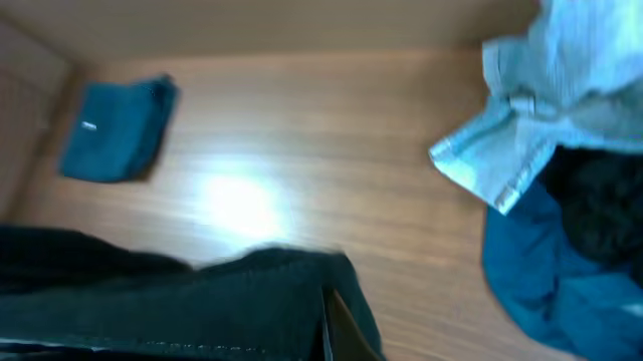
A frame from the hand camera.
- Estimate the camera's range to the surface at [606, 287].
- Maybe 0.394 metres.
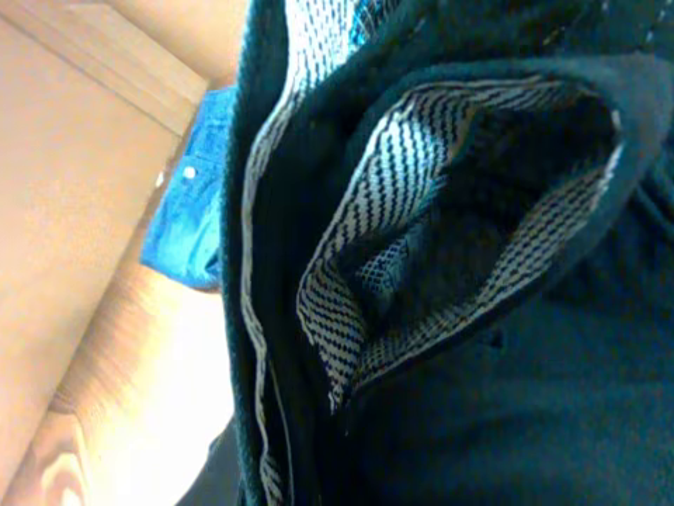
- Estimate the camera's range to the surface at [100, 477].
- Maybe 0.455 metres.
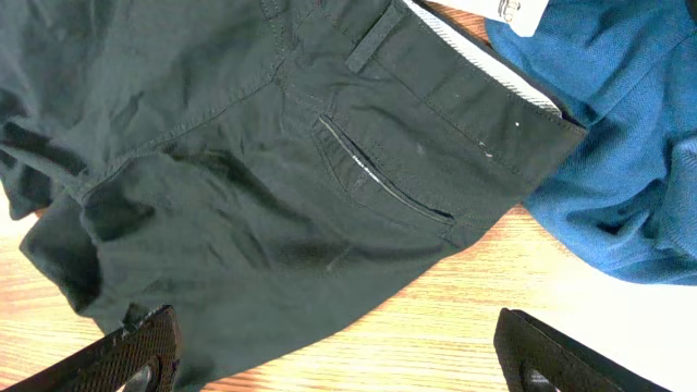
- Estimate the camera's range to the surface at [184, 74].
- Maybe 0.302 metres.
